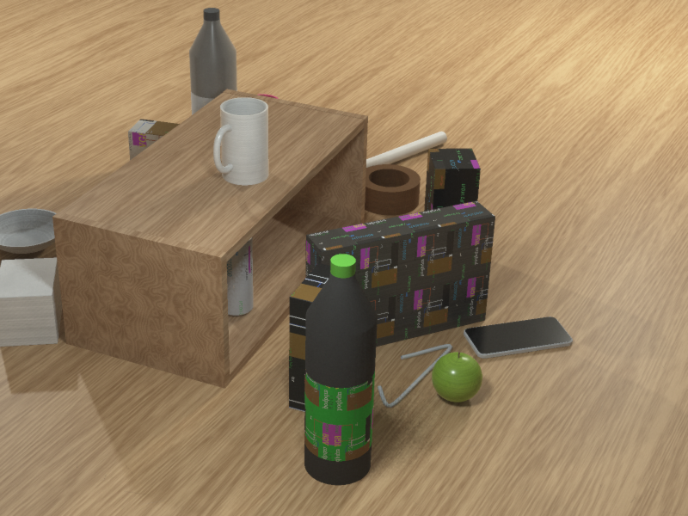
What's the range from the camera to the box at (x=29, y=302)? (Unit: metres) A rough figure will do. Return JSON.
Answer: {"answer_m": 1.8}
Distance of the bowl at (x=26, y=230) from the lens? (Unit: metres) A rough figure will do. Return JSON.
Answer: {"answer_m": 2.1}
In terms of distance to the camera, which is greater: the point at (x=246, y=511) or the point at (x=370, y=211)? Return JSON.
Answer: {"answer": "point at (x=370, y=211)"}
